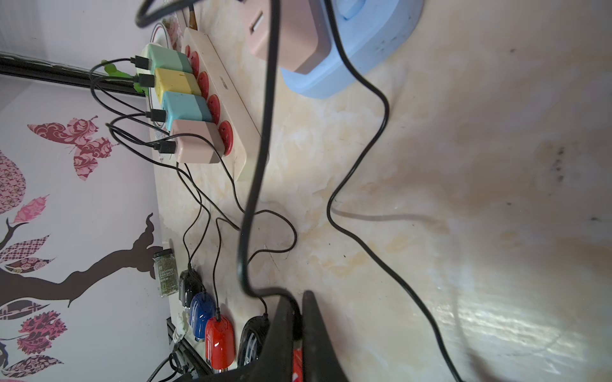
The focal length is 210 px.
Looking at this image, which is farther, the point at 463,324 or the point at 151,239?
the point at 151,239

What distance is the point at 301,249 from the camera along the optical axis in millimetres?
214

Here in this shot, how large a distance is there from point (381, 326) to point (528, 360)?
2.98 inches

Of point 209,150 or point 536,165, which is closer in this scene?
point 536,165

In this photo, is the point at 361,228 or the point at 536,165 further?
the point at 361,228

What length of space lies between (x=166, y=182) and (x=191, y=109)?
418mm

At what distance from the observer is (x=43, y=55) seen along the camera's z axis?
578 millimetres

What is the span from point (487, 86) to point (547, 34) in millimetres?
24

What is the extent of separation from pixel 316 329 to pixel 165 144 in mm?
207

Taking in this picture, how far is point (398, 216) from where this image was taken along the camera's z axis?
143 mm

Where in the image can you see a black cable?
(241, 252)

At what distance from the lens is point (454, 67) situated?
0.379ft

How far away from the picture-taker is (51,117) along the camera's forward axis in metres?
0.61

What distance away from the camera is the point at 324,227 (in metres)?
0.19

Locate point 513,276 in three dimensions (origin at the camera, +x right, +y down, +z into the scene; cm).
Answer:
(10.5, 4.2, 10.5)

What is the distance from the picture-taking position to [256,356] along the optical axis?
232 mm

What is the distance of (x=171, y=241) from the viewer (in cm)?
58.9

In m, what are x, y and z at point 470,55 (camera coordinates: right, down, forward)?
(0.089, -0.061, 0.110)
